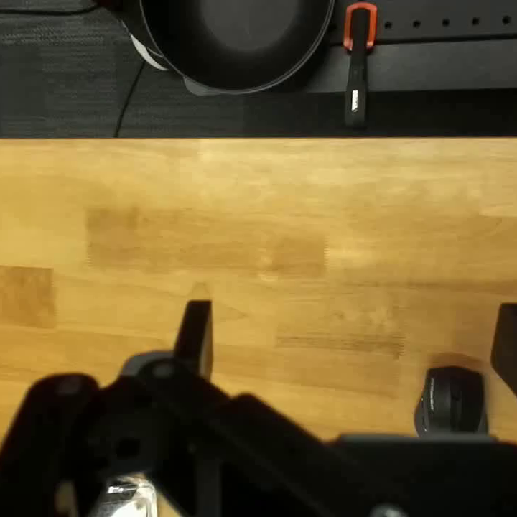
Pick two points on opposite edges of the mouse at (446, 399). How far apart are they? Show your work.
Physical span ≈ 6.2 cm
Edge pixels: (419, 400), (485, 399)
Apparent span = sqrt((485 - 419)^2 + (400 - 399)^2) = 66 px
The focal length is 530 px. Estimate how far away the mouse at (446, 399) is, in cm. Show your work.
Depth = focal length * physical span / apparent span = 530 * 6.2 / 66 = 49.8 cm
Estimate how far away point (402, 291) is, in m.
0.53
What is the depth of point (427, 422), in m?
0.53
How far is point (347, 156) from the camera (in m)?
0.52
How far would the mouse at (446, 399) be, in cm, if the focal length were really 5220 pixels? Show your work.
Depth = focal length * physical span / apparent span = 5220 * 6.2 / 66 = 490.4 cm
